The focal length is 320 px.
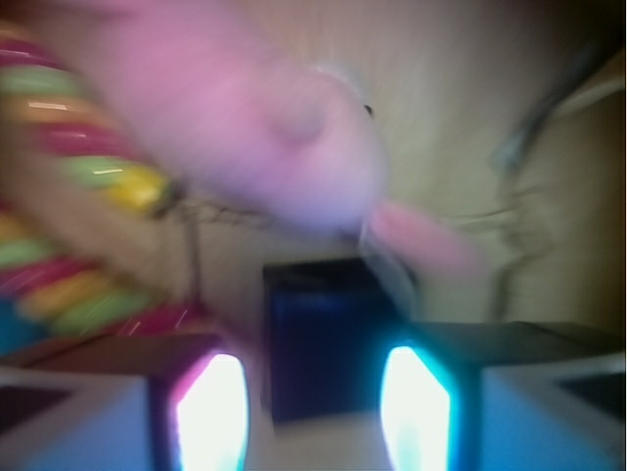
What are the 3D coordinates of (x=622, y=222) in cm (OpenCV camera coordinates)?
(11.7, -0.6, 10.4)

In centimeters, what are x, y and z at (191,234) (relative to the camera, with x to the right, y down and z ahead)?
(-3.1, -0.2, 9.4)

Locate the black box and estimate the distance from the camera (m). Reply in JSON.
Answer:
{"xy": [323, 339], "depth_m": 0.093}

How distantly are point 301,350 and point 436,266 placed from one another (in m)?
0.050

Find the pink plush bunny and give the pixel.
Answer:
(256, 129)

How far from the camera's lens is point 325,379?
96 mm

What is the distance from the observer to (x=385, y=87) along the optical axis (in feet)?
0.294

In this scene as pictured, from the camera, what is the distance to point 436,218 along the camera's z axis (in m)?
0.100

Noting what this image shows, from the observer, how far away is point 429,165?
0.096 meters

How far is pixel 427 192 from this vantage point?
0.098 metres

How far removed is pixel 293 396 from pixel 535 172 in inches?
4.06

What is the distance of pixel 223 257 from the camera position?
0.097 m

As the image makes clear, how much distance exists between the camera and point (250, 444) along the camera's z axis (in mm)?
111

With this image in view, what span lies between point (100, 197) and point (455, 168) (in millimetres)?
104

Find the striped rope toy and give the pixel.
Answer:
[90, 168]

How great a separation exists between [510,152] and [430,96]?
32 millimetres

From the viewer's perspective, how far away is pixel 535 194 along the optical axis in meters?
0.100
